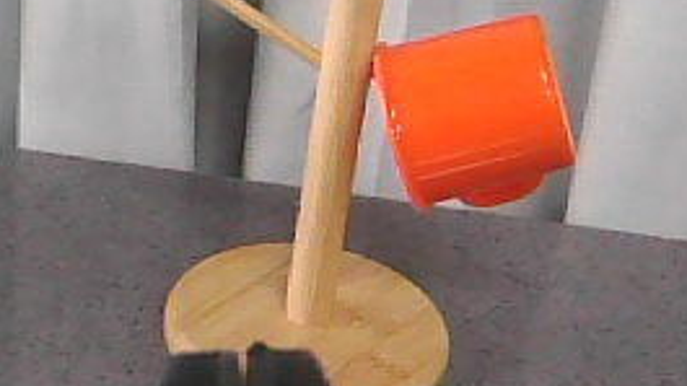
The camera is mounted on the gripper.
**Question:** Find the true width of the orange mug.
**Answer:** 6.8 cm

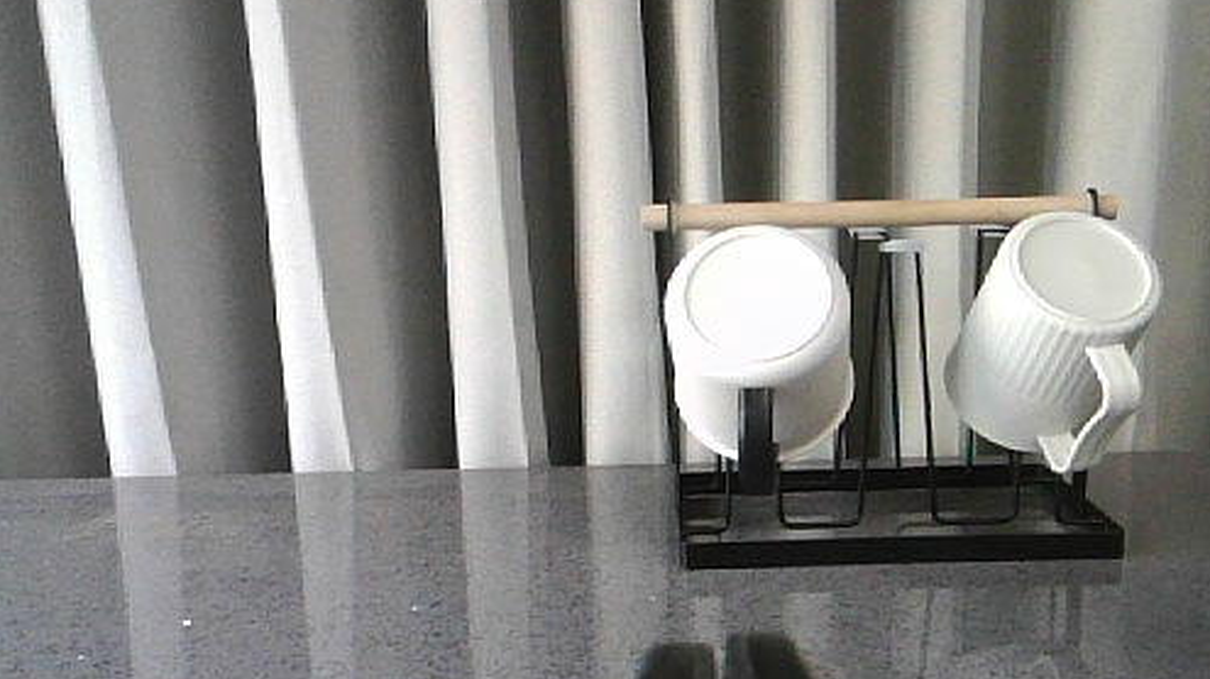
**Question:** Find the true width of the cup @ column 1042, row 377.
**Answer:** 8.4 cm

